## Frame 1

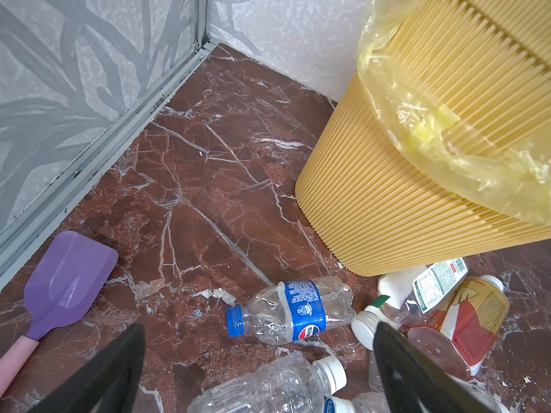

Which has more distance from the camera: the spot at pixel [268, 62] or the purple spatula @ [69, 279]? That would be the spot at pixel [268, 62].
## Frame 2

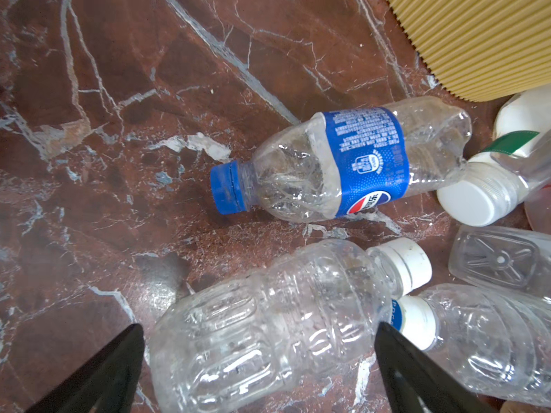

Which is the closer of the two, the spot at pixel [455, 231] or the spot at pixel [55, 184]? The spot at pixel [55, 184] sits closer.
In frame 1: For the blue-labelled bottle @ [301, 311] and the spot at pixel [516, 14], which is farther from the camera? The blue-labelled bottle @ [301, 311] is more distant.
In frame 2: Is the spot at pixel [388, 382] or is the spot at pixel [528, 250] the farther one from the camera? I'd go with the spot at pixel [528, 250].
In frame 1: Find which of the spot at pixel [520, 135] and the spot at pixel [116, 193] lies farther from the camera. The farther one is the spot at pixel [116, 193].
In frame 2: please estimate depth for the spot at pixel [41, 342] The camera is 14.0 cm from the spot at pixel [41, 342].
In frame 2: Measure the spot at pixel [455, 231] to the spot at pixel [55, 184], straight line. Around 30.4 cm, point to point.
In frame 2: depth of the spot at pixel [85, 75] The camera is 13.9 cm from the spot at pixel [85, 75].
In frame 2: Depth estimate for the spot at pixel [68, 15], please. Maybe 13.5 cm.
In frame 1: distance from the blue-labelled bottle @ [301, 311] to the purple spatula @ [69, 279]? approx 26.3 cm
